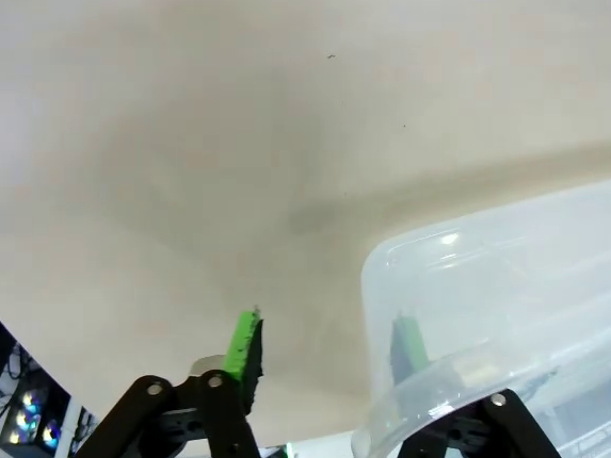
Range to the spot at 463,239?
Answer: 7.0in
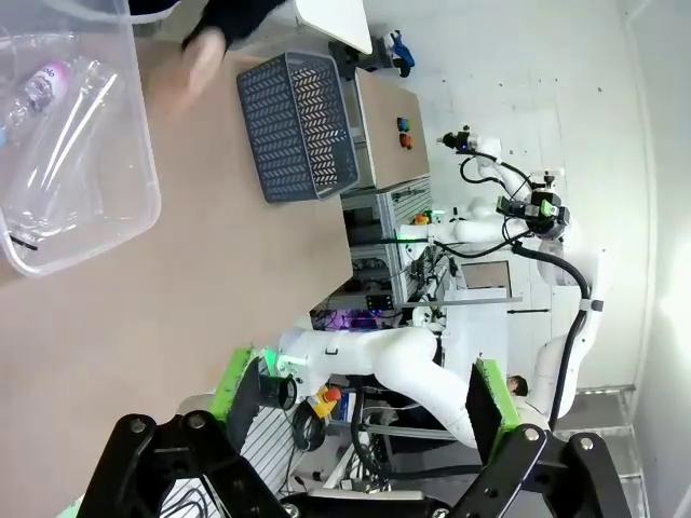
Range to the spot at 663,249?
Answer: 98.7in
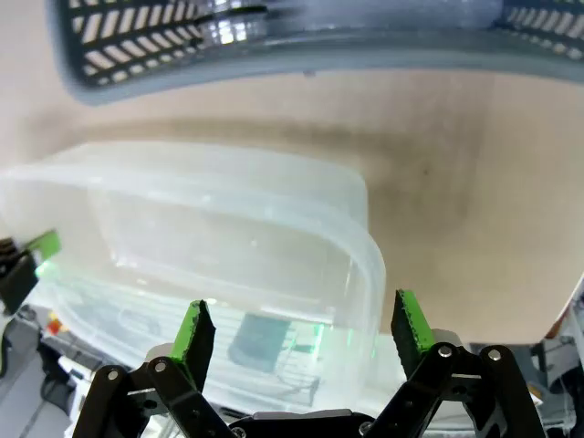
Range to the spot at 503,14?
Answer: 5.5in
